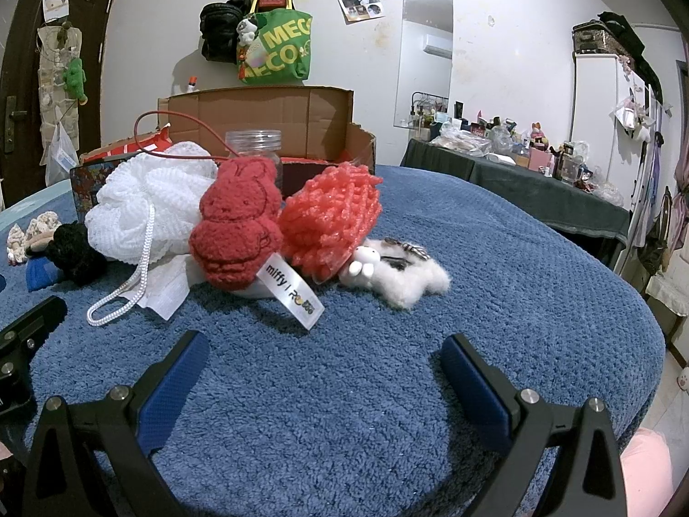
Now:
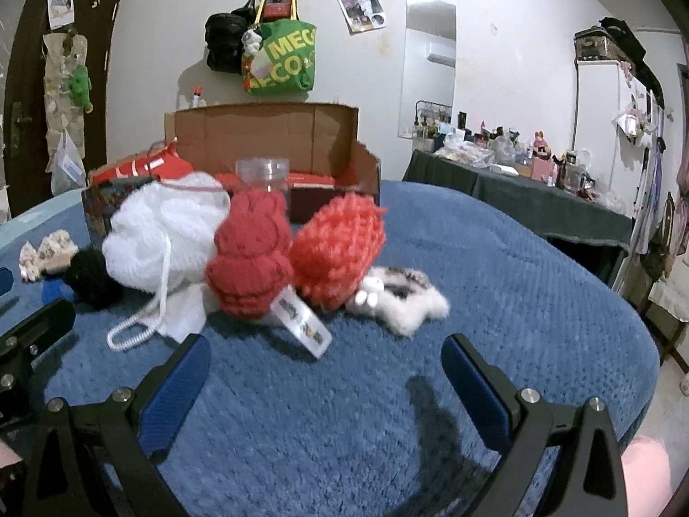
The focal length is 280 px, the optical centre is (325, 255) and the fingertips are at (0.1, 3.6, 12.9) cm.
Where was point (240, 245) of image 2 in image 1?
[226, 208]
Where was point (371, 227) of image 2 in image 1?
[366, 196]
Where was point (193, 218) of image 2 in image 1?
[180, 187]
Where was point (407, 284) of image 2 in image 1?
[405, 256]
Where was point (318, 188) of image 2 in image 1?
[311, 163]
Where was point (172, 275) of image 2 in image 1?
[155, 245]
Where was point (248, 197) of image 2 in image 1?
[236, 163]
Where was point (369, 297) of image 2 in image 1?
[365, 267]
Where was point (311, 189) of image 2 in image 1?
[304, 164]
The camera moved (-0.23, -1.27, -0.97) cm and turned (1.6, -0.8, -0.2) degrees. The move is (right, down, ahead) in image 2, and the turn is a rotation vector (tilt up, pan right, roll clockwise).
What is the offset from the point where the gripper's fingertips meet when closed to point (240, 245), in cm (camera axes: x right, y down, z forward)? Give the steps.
In image 1: (226, 208)
Lens distortion: small
Corrected for the turn = (226, 208) rotated by (-1.6, 0.8, 0.2) degrees = (231, 216)
Disparity in y = 216 - 245 = -29 px
Pixels from centre = 216 - 255 = -39 px
Depth = (focal length * move down - pixels from centre * move ahead) / disparity = (280 * (-1.27) - (-39) * (-0.97)) / (-29) = (-355.6 - 37.83) / (-29) = -393.43 / (-29) = 13.6 cm
Right of the camera = (x - centre x) * depth / focal length = (240 - 325) * 13.6 / 280 = -4.1 cm
Down from the camera = (y - centre y) * depth / focal length = (245 - 255) * 13.6 / 280 = -0.5 cm
Offset = (right, down, depth) - fingertips = (-4.1, -0.5, 13.6) - (0.1, 3.6, 12.9) = (-4.2, -4.1, 0.7) cm
Between the fingers? no
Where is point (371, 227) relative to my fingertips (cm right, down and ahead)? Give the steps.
In image 1: (366, 196)
Lens distortion: too large to triangulate
Depth by eye ~ 16.4 cm
Right of the camera = (x - centre x) * depth / focal length = (371 - 325) * 16.4 / 280 = 2.7 cm
Down from the camera = (y - centre y) * depth / focal length = (227 - 255) * 16.4 / 280 = -1.6 cm
Offset = (right, down, depth) - fingertips = (2.7, -1.6, 16.4) - (0.1, 3.6, 12.9) = (2.6, -5.2, 3.5) cm
Between the fingers? no
